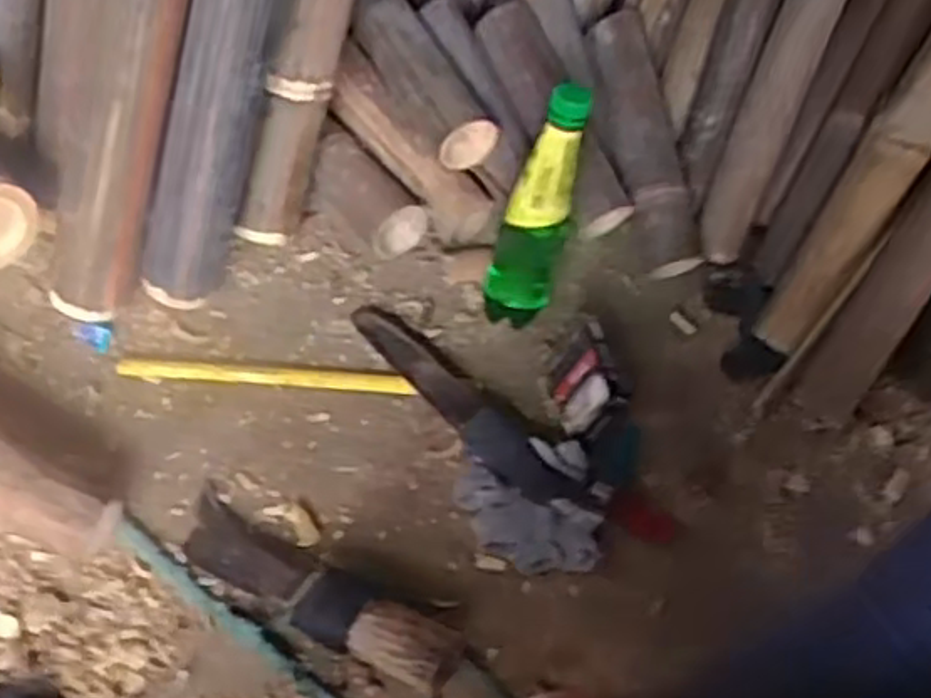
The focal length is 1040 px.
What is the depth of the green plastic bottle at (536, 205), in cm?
85.0
